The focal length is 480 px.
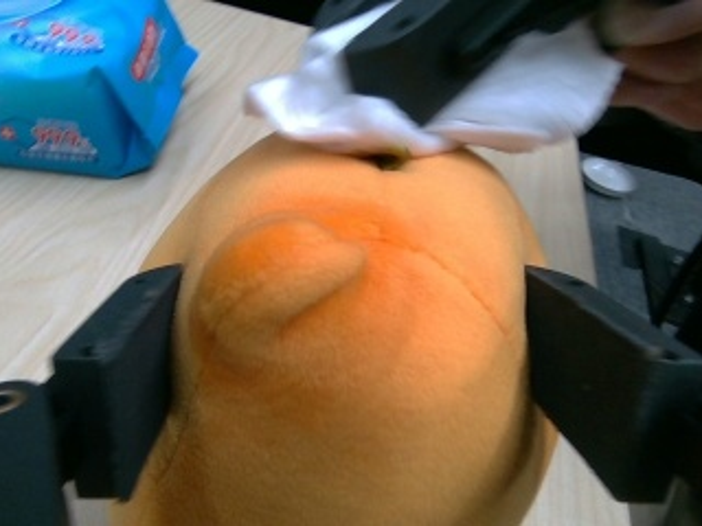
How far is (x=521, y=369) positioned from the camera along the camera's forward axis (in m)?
0.084

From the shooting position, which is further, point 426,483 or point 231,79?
point 231,79

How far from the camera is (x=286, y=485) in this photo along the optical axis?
67 millimetres

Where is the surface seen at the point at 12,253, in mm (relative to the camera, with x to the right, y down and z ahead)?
(-150, -4, 197)

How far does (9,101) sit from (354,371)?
223 mm

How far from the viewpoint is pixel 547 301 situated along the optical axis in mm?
85

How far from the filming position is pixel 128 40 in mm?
224

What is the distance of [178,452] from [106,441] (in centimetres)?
1.4

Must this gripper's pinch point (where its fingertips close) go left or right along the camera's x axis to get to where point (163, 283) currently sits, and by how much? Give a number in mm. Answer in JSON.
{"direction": "left", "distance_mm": 31}

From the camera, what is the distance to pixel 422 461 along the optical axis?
0.068 metres

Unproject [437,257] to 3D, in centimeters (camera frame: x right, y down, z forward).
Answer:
(1.4, -0.1, 7.7)

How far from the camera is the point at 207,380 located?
7.2 centimetres

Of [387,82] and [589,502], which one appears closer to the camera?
[387,82]

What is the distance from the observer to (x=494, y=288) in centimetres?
8.3

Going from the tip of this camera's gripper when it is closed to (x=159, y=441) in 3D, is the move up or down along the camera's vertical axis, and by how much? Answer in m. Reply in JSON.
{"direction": "down", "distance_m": 0.022}

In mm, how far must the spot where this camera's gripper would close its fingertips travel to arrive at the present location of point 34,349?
135

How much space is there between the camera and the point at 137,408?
67mm

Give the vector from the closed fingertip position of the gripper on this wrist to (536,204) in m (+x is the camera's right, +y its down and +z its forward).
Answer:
(0.112, -0.043, 0.184)

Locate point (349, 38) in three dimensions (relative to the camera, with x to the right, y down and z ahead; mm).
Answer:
(0, -41, 88)

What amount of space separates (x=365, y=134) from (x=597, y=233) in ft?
5.045

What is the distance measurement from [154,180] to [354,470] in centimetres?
22.1

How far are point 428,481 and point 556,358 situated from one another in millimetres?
30

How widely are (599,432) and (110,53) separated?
0.235 m

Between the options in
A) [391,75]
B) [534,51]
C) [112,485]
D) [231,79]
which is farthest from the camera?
[231,79]

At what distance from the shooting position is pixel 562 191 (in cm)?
31.3

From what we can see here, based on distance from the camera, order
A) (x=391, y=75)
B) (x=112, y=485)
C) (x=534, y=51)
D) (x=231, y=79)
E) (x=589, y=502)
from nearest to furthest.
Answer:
(x=112, y=485), (x=391, y=75), (x=534, y=51), (x=589, y=502), (x=231, y=79)

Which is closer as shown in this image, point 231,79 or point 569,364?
point 569,364
